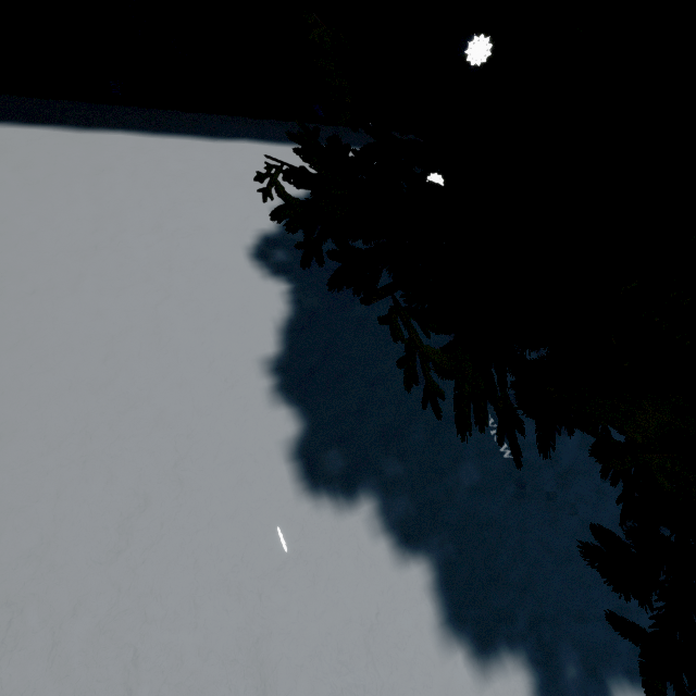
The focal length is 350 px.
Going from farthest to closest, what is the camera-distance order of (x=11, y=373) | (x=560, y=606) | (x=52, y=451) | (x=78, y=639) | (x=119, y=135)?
(x=119, y=135)
(x=560, y=606)
(x=11, y=373)
(x=52, y=451)
(x=78, y=639)

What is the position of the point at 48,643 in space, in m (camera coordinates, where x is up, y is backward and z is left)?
(-1.45, -1.71, 1.47)

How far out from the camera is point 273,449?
8.10ft

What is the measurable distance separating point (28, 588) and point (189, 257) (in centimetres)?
248

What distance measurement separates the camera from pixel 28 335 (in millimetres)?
2424

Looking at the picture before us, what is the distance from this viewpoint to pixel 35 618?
174 cm

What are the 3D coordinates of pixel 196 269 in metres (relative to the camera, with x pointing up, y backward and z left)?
(0.70, -3.10, 1.35)

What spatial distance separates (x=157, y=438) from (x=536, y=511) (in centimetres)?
290

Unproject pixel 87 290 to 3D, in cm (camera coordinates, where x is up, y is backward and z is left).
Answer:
(45, -271, 203)

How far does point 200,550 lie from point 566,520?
9.03 ft

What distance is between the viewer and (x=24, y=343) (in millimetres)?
2389

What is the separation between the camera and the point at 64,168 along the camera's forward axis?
129 inches

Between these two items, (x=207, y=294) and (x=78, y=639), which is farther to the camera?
(x=207, y=294)

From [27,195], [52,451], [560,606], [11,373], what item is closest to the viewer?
[52,451]

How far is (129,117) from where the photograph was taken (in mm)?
3898

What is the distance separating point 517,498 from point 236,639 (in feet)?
7.18

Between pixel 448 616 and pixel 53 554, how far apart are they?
7.68 feet

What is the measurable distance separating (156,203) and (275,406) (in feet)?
7.74

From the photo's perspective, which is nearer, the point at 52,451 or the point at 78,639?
the point at 78,639

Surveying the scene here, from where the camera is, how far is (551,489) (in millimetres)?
2916

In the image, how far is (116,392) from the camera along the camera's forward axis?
239cm

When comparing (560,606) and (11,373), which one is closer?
(11,373)

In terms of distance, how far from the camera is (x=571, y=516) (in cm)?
285
